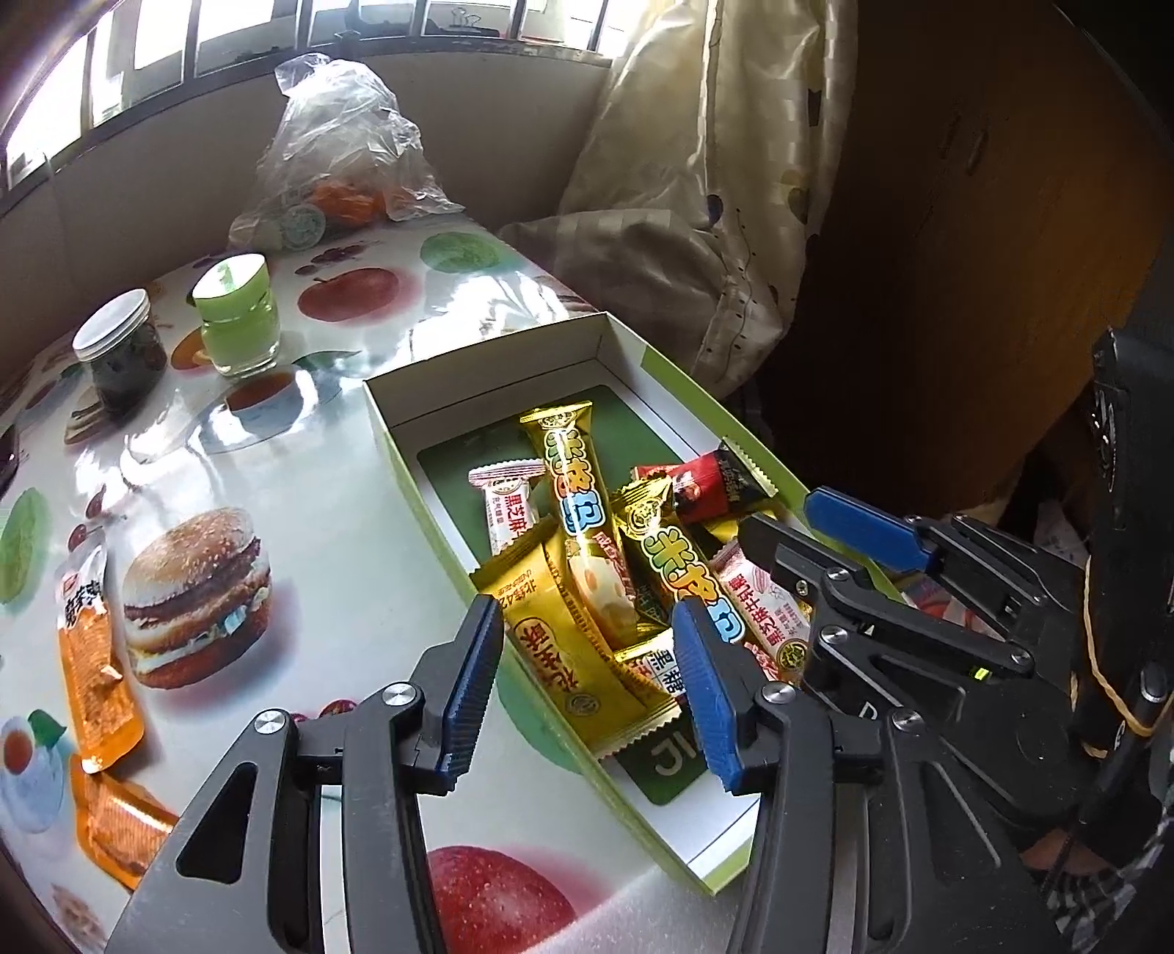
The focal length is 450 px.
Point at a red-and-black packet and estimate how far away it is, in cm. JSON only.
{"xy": [723, 481], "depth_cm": 19.6}
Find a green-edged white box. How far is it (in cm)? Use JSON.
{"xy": [446, 412], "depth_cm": 22.6}
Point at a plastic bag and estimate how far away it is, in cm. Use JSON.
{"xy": [344, 164], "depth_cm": 27.7}
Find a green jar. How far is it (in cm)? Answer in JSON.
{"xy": [234, 296], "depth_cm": 18.2}
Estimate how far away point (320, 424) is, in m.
0.21
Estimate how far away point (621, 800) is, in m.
0.11
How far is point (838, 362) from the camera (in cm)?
75.2
